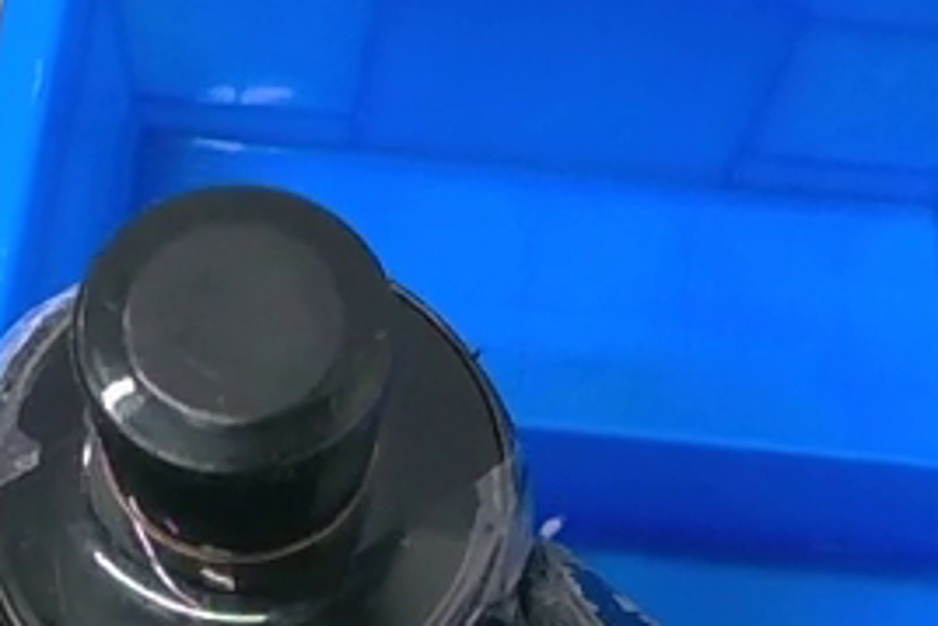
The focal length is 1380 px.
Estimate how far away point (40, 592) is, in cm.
12.7
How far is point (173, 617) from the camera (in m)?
0.12
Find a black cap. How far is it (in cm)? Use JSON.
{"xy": [236, 309], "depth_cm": 10.4}
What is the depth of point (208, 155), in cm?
30.3
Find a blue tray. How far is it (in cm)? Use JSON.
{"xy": [820, 211], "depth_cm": 30.0}
